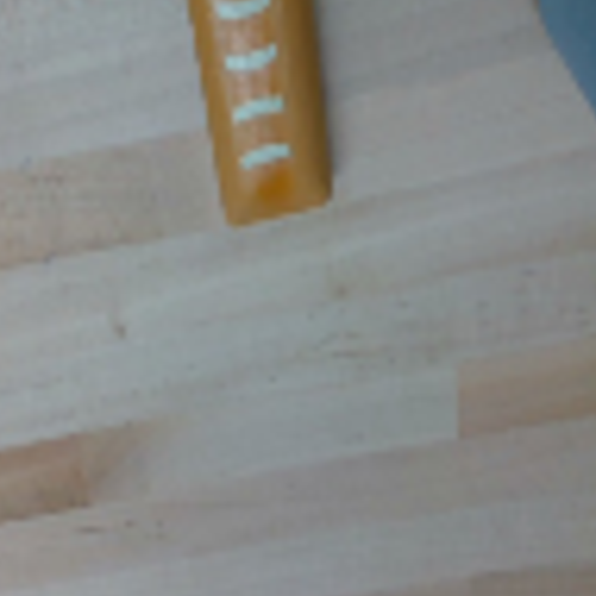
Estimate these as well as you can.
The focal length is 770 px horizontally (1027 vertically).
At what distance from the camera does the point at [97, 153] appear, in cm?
34.0

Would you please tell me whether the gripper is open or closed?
I'm afraid I can't tell, as no gripper fingers or jaws are clearly visible in this photo.

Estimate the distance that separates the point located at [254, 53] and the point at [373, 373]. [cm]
14.2

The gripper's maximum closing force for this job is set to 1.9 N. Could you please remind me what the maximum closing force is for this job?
The maximum closing force is set to 1.9 N.

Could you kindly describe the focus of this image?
The image is rather blurry, with soft edges and little fine detail.

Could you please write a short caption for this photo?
An orange-brown object with pale stripes lies on a light wooden surface.

